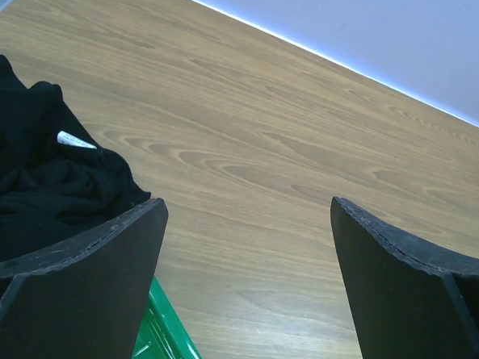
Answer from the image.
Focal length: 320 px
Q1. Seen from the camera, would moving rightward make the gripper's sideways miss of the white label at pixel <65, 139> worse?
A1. yes

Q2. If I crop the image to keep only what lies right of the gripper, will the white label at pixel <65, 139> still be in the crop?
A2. no

